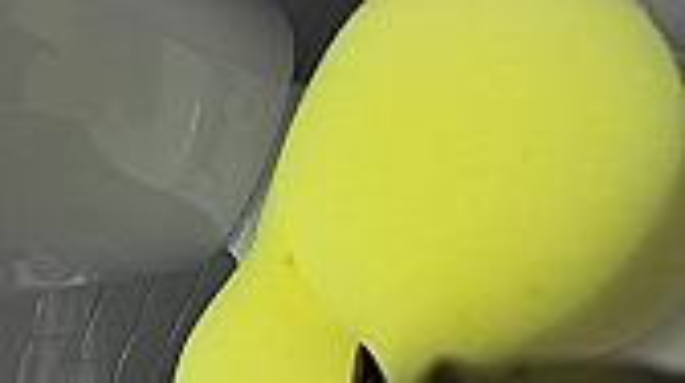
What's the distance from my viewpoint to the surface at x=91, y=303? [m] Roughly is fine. 0.58 metres
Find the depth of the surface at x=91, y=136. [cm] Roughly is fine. 28 centimetres
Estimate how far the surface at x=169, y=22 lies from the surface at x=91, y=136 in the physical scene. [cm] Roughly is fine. 11 centimetres
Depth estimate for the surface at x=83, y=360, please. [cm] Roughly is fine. 64 centimetres
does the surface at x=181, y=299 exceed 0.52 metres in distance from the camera Yes
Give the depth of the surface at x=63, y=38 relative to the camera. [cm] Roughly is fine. 24 centimetres
